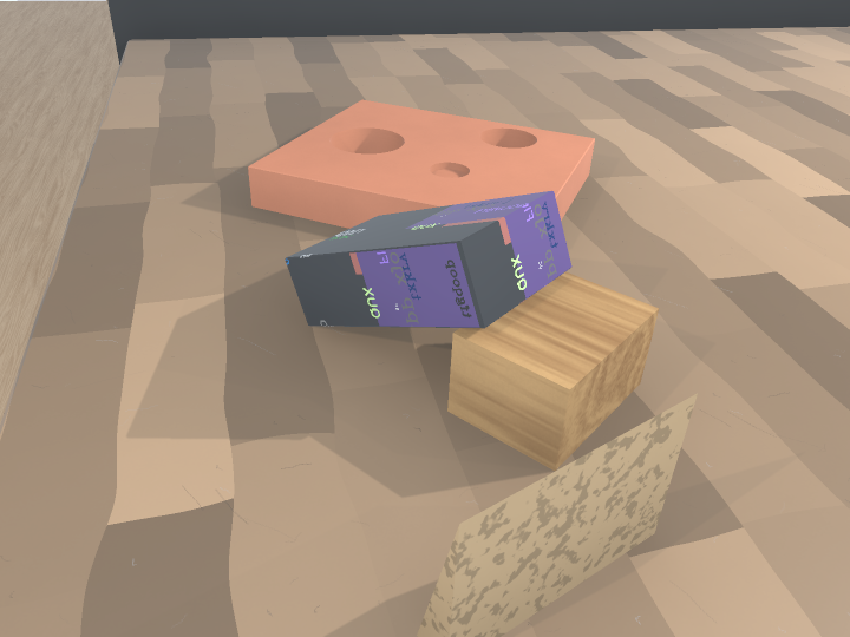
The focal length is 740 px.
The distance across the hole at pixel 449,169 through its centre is 2.0 cm.
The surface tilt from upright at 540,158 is 90 degrees.
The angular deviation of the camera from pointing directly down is 57 degrees.
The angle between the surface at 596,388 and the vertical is 0 degrees.
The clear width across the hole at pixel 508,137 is 3.2 cm.
